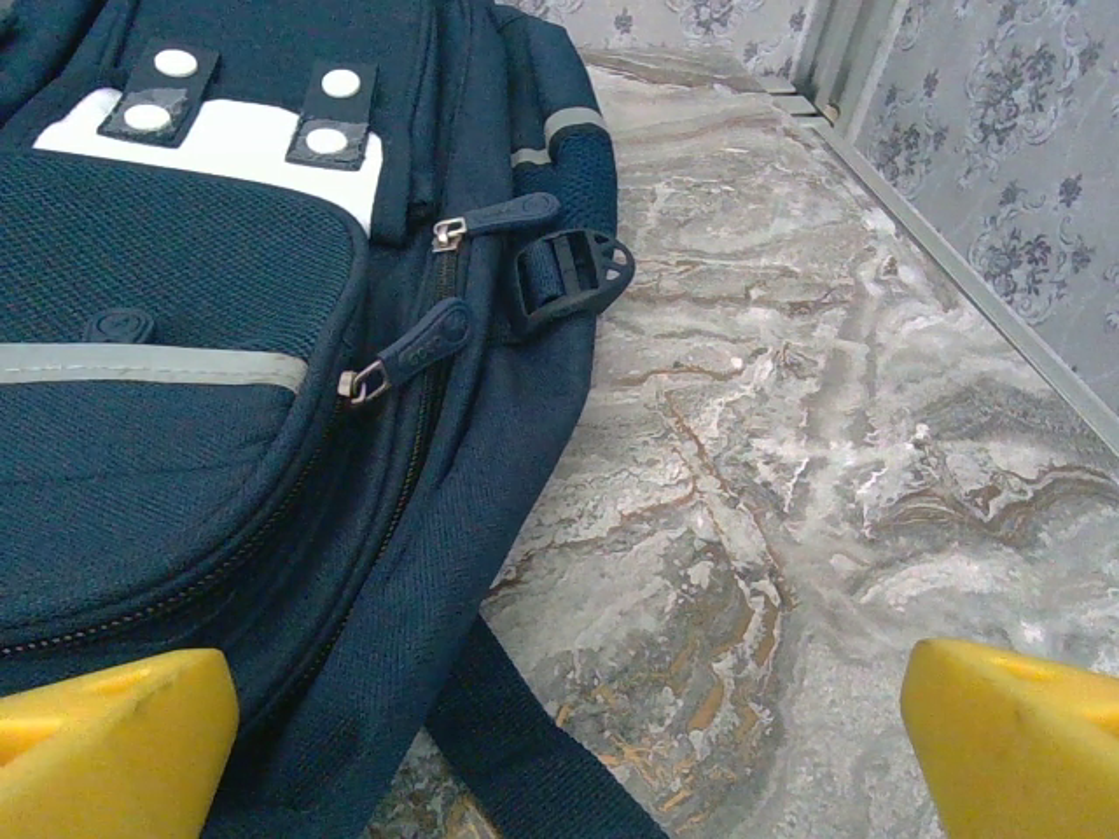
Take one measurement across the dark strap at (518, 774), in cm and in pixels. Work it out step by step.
Actual size ≈ 2.3 cm
Edges: (479, 808), (566, 734)
Apparent size = sqrt((566 - 479)^2 + (808 - 734)^2) = 114 px
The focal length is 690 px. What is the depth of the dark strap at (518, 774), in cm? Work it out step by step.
Depth = focal length * actual size / apparent size = 690 * 2.3 / 114 = 13.9 cm
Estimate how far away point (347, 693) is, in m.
0.124
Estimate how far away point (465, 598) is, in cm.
13.7
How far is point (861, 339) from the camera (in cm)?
25.1
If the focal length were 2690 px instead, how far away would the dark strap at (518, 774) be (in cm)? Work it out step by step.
Depth = focal length * actual size / apparent size = 2690 * 2.3 / 114 = 54.3 cm
